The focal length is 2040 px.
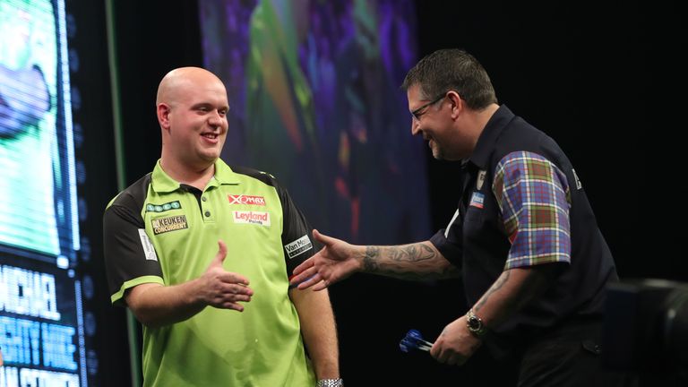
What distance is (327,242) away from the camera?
571 centimetres

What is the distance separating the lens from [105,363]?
7.82 m

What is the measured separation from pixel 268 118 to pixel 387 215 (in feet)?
4.10

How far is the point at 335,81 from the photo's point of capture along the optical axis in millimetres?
10289

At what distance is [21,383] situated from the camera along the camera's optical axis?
6.73 m

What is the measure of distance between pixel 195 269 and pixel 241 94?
368cm

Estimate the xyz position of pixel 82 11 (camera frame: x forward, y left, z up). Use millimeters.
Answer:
(8266, 1058, 739)

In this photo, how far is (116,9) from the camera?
347 inches

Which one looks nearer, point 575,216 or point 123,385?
point 575,216

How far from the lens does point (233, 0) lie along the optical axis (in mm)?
9414

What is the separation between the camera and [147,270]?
214 inches

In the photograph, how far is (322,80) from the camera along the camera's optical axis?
10.2m

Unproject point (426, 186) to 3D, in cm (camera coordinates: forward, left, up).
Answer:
(1077, -44, 4)

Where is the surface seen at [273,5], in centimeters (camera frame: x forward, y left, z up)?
(977, 34, 90)

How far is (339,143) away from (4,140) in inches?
137

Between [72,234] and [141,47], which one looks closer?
[72,234]

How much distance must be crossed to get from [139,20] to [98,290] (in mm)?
1704

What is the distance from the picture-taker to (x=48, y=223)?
731 cm

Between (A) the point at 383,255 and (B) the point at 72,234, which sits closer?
(A) the point at 383,255

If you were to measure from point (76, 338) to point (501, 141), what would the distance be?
2.68 metres

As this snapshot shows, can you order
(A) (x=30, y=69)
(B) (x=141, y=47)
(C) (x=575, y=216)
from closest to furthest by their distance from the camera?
(C) (x=575, y=216) → (A) (x=30, y=69) → (B) (x=141, y=47)

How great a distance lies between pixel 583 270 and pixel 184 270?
1146 mm

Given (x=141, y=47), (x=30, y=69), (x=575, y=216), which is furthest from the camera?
(x=141, y=47)
